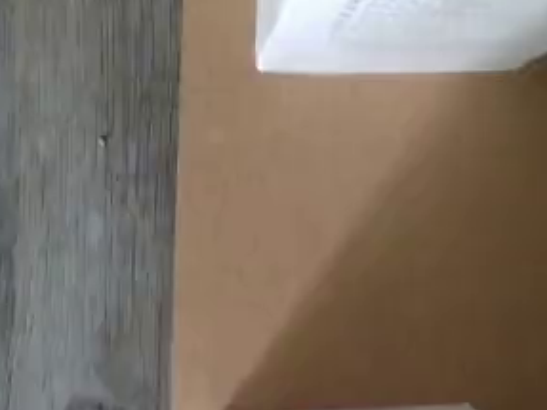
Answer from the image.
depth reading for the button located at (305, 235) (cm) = Not visible.
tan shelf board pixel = (378, 256)
